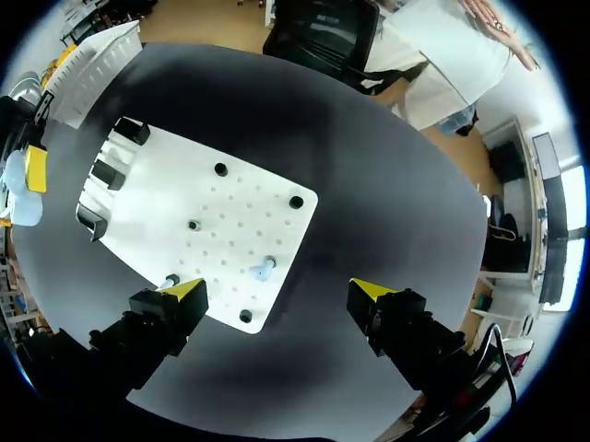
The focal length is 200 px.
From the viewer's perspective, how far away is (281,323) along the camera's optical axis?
0.182 metres

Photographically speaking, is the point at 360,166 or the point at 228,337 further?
the point at 360,166

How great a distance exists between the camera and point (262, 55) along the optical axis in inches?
8.87

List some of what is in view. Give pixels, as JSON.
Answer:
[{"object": "small earbud", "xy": [264, 270]}]

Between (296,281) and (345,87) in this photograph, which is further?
(345,87)

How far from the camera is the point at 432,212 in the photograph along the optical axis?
221 mm

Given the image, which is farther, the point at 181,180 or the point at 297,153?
the point at 297,153

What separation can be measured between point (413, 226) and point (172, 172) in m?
0.295

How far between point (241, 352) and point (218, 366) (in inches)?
1.48

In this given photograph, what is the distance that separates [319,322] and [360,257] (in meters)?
0.085

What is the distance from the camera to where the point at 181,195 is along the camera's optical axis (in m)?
0.180

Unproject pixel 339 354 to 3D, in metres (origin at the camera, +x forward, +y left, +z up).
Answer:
(0.183, -0.066, -0.169)

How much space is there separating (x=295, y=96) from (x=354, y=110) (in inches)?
3.22

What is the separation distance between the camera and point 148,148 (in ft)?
0.594

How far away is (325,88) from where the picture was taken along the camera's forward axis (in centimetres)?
22.6

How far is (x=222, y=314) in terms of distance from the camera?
17.0 centimetres

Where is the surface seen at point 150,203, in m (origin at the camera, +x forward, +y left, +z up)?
(0.175, 0.144, 0.012)

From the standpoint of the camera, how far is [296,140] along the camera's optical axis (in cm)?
20.9
